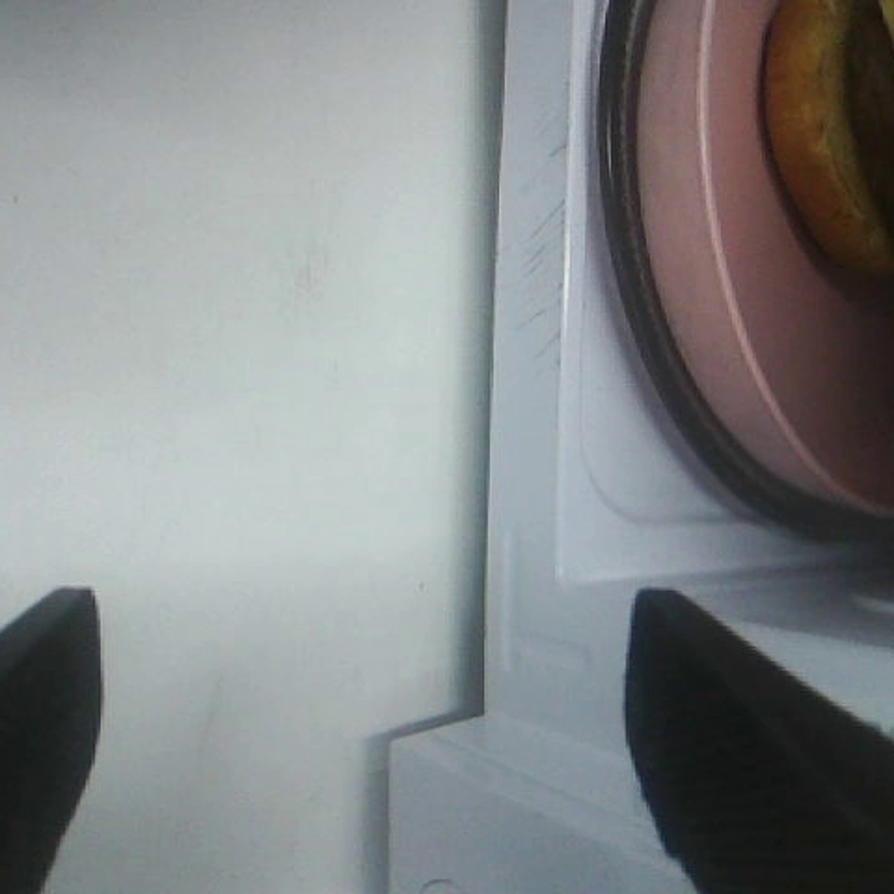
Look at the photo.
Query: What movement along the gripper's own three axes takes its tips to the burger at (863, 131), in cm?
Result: right: 14 cm, up: 5 cm, forward: 17 cm
